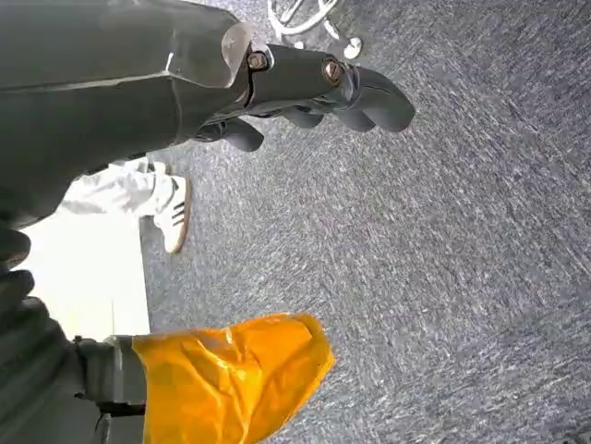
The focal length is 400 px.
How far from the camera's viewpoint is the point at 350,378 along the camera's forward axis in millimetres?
738

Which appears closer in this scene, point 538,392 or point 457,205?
point 538,392

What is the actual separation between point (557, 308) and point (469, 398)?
0.599 feet

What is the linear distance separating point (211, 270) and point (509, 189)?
84.4cm

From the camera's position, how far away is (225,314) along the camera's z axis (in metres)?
1.07

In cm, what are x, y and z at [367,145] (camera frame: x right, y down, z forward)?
(14.8, -15.7, 81.3)

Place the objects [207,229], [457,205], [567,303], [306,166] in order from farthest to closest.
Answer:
[207,229], [306,166], [457,205], [567,303]

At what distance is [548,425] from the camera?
49.1 cm

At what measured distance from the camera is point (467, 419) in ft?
1.86

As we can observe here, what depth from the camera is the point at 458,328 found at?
60.2 cm

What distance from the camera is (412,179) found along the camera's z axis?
0.72 m

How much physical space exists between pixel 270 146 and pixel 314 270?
1.274 feet

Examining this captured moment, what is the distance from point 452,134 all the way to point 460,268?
0.23m

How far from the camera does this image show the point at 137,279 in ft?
4.97

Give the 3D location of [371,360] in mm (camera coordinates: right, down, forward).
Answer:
(138, 250, 710)

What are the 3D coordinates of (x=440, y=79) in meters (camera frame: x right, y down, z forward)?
(0.265, -0.260, 0.710)

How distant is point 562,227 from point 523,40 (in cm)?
30.7

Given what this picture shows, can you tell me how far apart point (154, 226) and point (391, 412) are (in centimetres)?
116.8

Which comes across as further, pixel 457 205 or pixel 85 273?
pixel 85 273

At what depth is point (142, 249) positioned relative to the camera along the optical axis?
158.8 cm

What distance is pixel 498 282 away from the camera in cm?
57.0

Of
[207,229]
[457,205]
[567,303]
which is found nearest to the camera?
[567,303]

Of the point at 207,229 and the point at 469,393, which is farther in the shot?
the point at 207,229
